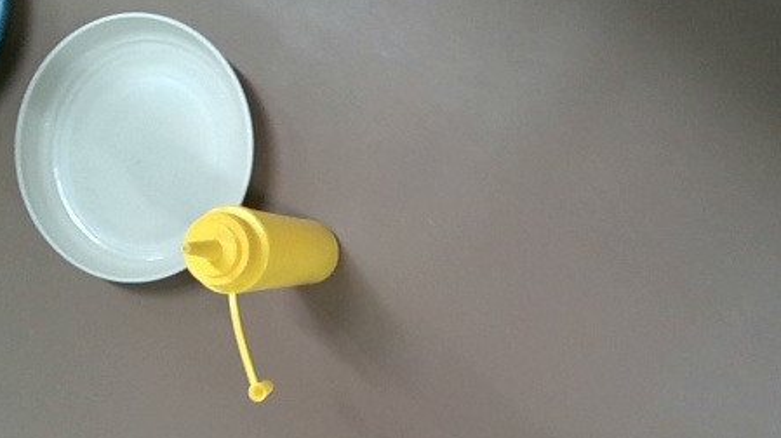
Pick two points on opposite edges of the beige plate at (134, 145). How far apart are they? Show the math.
Physical size ≈ 19.8 cm
Edges: (47, 242), (213, 47)
Size in the image = √((213 - 47)² + (242 - 47)²) = 256 px
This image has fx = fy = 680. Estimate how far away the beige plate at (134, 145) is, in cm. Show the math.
Depth = focal length · physical size / size in the image = 680 · 19.8 / 256 = 52.6 cm
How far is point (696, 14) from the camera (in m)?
0.428
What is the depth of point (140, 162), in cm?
51.7
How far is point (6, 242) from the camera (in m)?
0.556
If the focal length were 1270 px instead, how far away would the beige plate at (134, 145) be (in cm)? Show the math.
Depth = focal length · physical size / size in the image = 1270 · 19.8 / 256 = 98.2 cm
